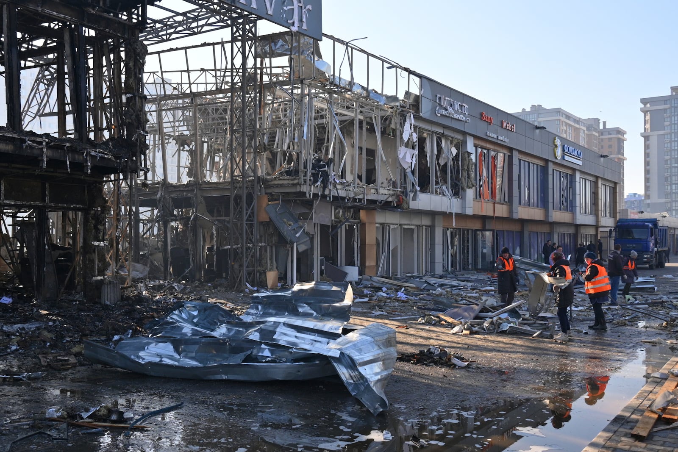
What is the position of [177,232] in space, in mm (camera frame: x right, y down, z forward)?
(-6510, 273, 24828)

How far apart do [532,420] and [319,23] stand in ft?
55.7

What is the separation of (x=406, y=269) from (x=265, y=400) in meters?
22.3

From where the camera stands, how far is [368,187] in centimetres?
2430

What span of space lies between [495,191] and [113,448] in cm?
3304

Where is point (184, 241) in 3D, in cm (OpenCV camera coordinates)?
(-614, 62, 2444)

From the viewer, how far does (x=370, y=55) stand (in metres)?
24.0

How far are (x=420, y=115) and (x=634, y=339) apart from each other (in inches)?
668

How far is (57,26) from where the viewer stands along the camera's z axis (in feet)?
52.1

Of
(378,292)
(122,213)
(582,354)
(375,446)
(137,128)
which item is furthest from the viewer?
(122,213)

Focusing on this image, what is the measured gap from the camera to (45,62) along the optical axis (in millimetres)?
19656

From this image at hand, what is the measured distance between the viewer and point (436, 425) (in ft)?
21.2

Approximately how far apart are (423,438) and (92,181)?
1186 cm

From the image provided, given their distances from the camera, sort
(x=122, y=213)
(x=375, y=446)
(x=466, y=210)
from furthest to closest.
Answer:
(x=466, y=210) > (x=122, y=213) > (x=375, y=446)

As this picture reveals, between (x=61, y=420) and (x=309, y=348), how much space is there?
2.95 m

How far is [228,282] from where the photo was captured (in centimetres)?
2078

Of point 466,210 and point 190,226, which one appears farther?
point 466,210

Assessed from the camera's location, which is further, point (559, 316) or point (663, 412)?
point (559, 316)

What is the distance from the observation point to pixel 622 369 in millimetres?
9477

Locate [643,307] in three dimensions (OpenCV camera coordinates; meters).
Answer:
(8.56, 2.30, 17.31)

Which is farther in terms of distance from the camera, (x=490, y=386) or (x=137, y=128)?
(x=137, y=128)

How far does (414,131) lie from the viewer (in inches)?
1101

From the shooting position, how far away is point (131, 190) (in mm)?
16641
